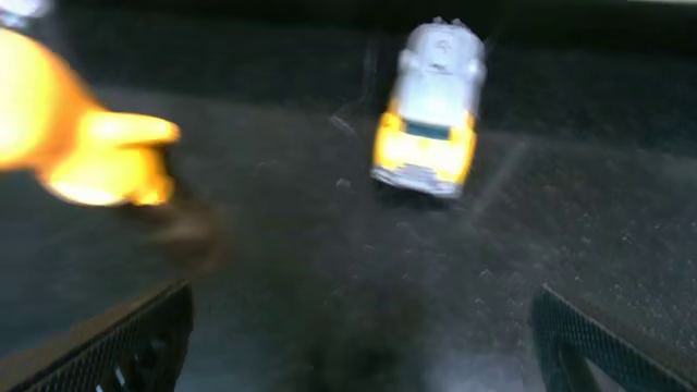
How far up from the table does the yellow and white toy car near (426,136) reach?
It's 0.072m tall.
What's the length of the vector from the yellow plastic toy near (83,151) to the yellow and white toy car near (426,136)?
0.203m or so.
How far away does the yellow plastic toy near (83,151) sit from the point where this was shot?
Roughly 0.203m.
